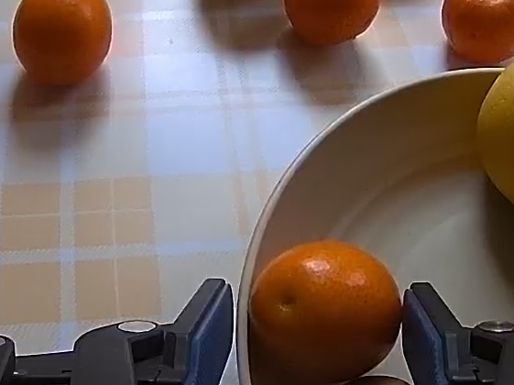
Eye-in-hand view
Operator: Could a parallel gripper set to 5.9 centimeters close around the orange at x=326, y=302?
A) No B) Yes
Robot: B
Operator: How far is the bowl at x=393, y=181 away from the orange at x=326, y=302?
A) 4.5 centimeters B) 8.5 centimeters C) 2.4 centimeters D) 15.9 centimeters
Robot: B
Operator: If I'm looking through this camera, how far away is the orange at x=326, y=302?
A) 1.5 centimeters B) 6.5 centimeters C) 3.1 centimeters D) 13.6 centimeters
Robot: D
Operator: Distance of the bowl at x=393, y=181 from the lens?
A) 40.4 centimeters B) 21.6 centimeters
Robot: B
